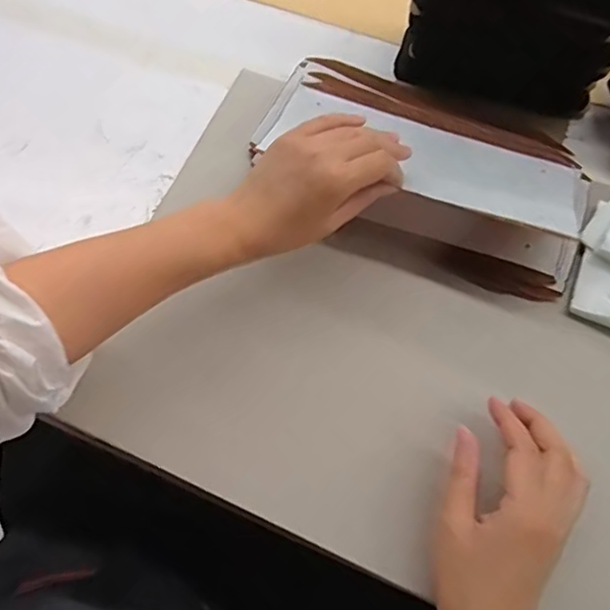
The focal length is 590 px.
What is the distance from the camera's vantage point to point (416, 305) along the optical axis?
50.5cm

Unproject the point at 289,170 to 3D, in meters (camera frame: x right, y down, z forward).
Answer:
(-0.011, -0.095, 0.397)

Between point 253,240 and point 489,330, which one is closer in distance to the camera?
point 253,240

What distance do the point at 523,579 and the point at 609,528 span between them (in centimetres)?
9.6

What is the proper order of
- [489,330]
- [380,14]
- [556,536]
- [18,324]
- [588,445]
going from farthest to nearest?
[380,14], [489,330], [588,445], [556,536], [18,324]

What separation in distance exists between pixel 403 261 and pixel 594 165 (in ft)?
0.668

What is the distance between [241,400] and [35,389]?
0.193 m

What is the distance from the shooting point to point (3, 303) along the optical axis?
0.318 meters

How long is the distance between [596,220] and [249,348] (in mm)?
311

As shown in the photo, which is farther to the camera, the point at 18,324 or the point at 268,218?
the point at 268,218

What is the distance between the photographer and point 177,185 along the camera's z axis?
514 mm

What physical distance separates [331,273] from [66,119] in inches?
11.67

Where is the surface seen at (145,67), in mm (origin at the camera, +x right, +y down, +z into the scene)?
(-165, -247, 570)

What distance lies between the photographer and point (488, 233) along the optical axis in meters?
0.485

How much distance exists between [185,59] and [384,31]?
21.1cm

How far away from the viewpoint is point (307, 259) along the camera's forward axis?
1.656 ft

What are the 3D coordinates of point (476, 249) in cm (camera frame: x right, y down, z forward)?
(14.1, -5.0, 49.1)

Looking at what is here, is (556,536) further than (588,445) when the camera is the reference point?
No

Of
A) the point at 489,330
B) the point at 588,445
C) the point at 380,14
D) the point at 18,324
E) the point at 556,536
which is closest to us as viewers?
the point at 18,324

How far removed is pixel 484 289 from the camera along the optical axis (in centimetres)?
49.8

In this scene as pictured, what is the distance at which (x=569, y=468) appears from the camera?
40.4 cm

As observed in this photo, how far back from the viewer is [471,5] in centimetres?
47.2

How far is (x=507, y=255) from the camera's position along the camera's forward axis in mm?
486
